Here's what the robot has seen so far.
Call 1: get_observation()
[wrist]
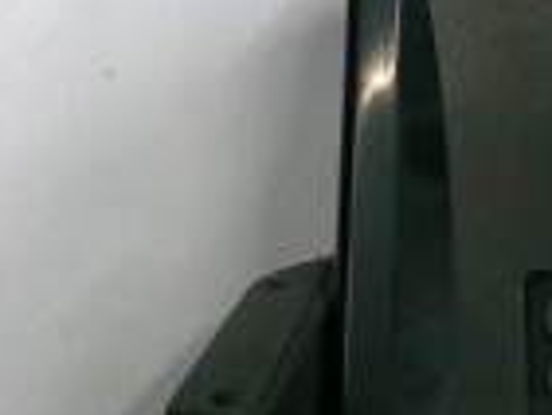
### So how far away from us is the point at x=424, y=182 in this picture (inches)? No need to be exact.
3 inches.

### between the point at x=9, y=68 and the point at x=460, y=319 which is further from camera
The point at x=9, y=68.

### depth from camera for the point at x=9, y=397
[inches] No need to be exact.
5 inches.

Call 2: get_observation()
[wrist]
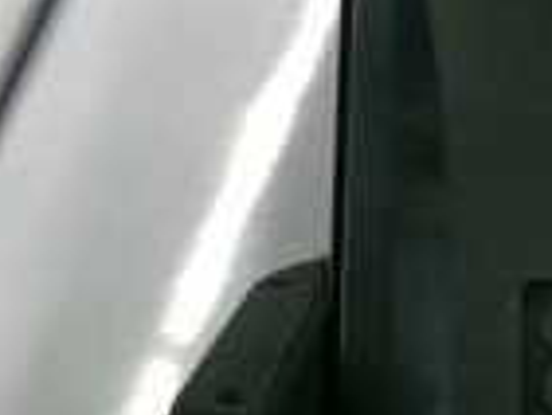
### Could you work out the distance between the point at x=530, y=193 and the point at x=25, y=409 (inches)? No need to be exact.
3 inches.

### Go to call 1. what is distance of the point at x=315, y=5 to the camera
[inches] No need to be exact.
5 inches.

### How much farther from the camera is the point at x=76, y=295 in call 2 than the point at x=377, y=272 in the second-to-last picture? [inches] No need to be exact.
2 inches.

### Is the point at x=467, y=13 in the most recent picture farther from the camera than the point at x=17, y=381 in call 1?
No.

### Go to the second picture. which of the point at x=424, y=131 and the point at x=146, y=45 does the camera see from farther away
The point at x=146, y=45.

